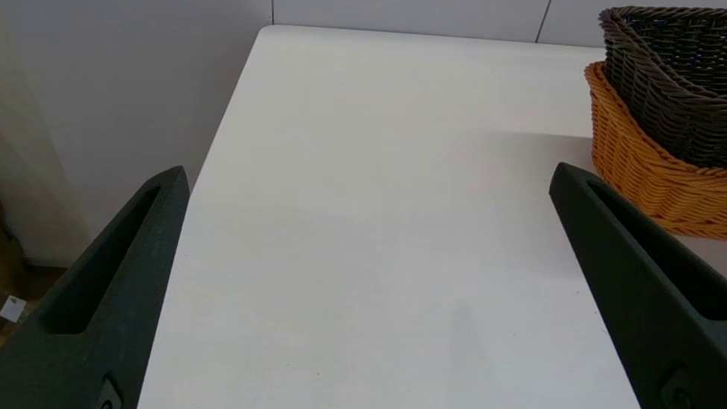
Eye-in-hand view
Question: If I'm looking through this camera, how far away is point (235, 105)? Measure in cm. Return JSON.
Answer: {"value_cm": 53.3}

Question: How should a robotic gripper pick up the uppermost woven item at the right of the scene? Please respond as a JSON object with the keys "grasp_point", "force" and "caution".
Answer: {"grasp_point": "the rim, with one finger inside the wall and one outside", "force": "gentle to moderate, so that the woven wall is not crushed", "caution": "lift straight up slowly so that the item beneath it is not dragged along"}

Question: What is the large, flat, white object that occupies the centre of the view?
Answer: It appears to be a white tabletop with nothing resting on its central area.

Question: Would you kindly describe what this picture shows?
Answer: The picture shows a mostly empty white table between two dark gripper fingers, with a dark brown woven basket stacked in an orange one at the right edge and pale grey panels behind.

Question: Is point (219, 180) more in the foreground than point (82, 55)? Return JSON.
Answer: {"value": true}

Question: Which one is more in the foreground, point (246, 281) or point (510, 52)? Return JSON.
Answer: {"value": "point (246, 281)"}

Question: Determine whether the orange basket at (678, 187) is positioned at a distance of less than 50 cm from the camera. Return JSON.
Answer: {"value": true}

